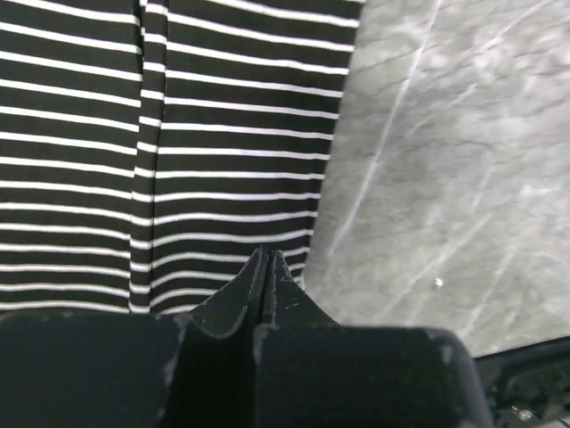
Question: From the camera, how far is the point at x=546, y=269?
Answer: About 0.248 m

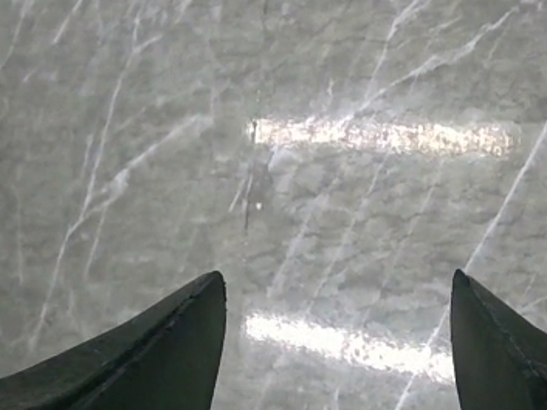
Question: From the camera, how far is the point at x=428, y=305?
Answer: About 0.341 m

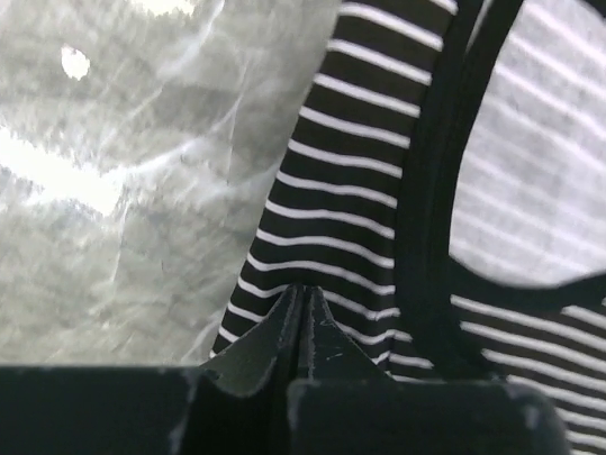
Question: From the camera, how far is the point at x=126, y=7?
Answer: About 0.115 m

